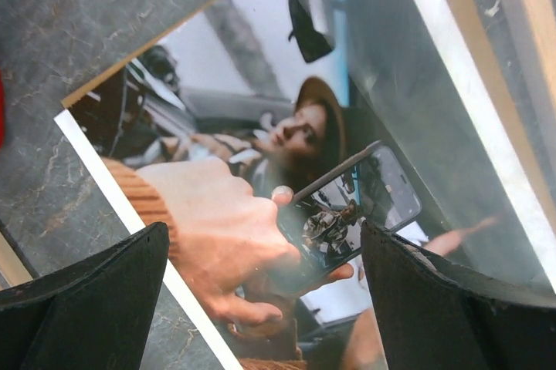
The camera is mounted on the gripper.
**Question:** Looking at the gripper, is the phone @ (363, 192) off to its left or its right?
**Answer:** For the phone @ (363, 192), it's right.

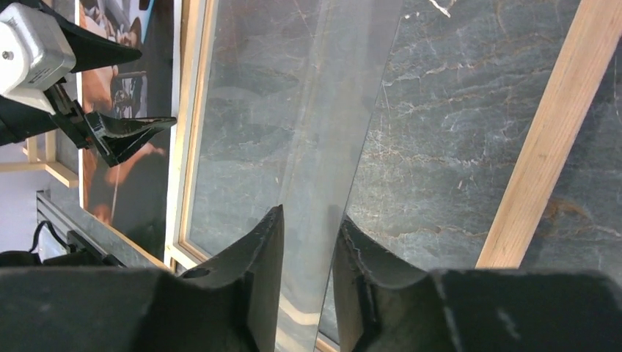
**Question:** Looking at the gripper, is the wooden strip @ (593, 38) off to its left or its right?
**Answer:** For the wooden strip @ (593, 38), it's right.

